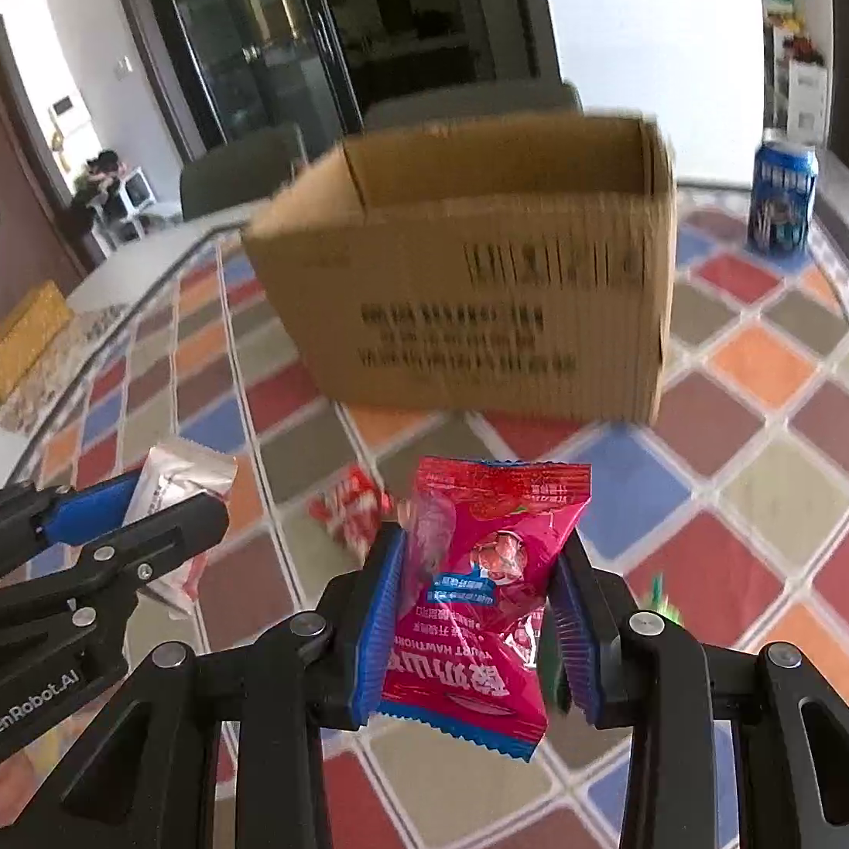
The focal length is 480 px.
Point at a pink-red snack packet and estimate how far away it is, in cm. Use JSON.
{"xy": [487, 583], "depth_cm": 9.6}
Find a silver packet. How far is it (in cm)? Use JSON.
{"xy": [183, 477], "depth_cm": 13.1}
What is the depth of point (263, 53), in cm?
127.1
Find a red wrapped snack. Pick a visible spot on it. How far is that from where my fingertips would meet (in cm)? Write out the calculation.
Where the fingertips would meet: at (479, 536), depth ≈ 12.9 cm
Red wrapped snack: at (348, 504), depth ≈ 26.5 cm
Forward = object depth - fingertip depth = 26.5 - 12.9 = 13.6 cm
Right of the fingertips ≈ -7.4 cm
Down from the fingertips ≈ 2.1 cm
Distance = √(forward² + right² + down²) = √(13.6² + (-7.4)² + 2.1²) = 15.6 cm
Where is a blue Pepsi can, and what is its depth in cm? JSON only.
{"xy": [782, 198], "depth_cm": 32.4}
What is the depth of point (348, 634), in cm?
7.2
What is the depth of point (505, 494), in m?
0.11
